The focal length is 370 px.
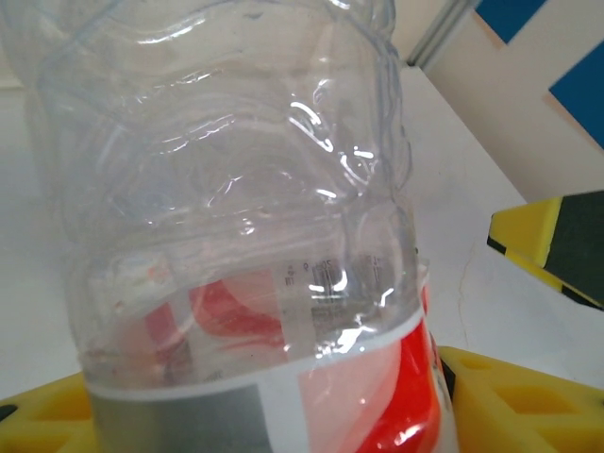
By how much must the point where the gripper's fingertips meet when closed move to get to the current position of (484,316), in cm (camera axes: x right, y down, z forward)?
(24.3, 8.7, 40.2)

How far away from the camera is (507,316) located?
20.05 inches

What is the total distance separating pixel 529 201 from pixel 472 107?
0.714 ft

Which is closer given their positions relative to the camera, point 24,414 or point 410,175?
point 24,414

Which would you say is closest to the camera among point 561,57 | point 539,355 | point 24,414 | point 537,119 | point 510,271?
point 24,414

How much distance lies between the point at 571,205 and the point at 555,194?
58.8 centimetres

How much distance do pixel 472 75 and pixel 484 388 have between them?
2.608ft

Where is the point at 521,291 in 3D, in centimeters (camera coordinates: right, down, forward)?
(32.3, 9.6, 54.4)

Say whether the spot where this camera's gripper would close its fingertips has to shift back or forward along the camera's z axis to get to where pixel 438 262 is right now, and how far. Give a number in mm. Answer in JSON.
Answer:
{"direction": "forward", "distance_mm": 421}

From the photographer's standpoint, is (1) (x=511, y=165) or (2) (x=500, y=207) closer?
(2) (x=500, y=207)

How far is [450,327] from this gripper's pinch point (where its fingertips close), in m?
0.427

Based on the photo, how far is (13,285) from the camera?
0.325 m

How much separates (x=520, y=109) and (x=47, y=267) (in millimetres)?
759

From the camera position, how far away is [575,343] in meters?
0.528

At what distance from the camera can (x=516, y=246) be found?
0.191 metres

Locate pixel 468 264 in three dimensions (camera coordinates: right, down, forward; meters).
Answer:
(0.239, 0.056, 0.533)

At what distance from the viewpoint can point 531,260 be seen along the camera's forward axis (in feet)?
0.597

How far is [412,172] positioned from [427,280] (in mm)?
190

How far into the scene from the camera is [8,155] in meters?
0.380

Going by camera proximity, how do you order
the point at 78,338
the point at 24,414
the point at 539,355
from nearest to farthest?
the point at 24,414
the point at 78,338
the point at 539,355

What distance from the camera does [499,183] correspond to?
0.661 meters

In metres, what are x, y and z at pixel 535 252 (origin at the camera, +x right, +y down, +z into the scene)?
(0.114, 0.013, 0.181)

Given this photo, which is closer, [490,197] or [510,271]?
[510,271]

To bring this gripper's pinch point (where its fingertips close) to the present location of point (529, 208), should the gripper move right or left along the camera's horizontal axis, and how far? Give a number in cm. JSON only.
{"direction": "right", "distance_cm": 11.4}

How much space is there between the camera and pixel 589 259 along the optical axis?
16.9 centimetres

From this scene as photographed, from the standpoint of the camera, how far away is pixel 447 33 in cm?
73.5
